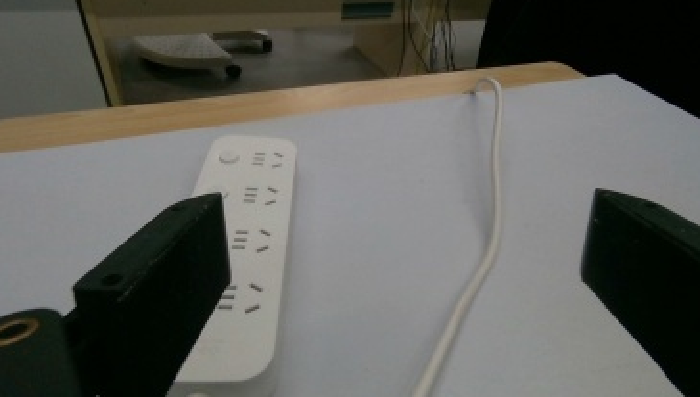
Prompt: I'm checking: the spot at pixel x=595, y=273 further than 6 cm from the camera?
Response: Yes.

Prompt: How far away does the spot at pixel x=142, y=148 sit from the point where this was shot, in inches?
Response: 14.5

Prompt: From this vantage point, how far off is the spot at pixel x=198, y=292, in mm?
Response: 85

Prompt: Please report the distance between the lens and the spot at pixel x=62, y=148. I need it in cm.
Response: 35.6

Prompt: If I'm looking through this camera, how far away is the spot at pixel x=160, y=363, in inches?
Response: 2.9

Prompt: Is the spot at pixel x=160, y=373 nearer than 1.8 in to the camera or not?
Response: No.

